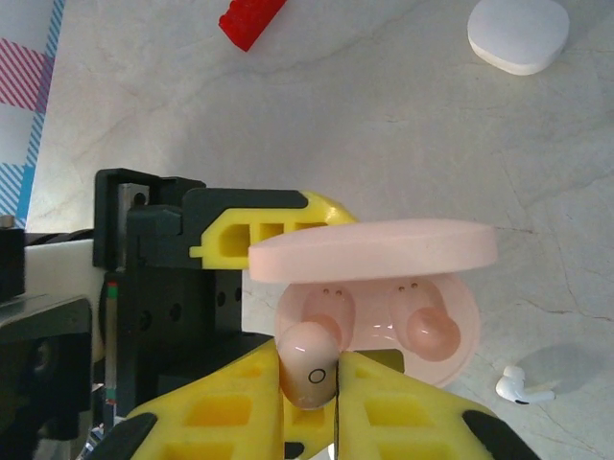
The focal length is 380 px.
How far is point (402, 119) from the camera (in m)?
0.29
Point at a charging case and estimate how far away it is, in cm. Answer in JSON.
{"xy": [422, 331], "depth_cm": 10.3}
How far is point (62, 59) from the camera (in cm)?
52.0
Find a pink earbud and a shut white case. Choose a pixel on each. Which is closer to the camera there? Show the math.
Pink earbud: at (309, 369), depth ≈ 8.3 cm
Shut white case: at (518, 34), depth ≈ 23.0 cm
Depths: 8.3 < 23.0
Answer: pink earbud
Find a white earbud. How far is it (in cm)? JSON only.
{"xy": [518, 385], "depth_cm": 24.2}
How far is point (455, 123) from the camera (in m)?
0.27
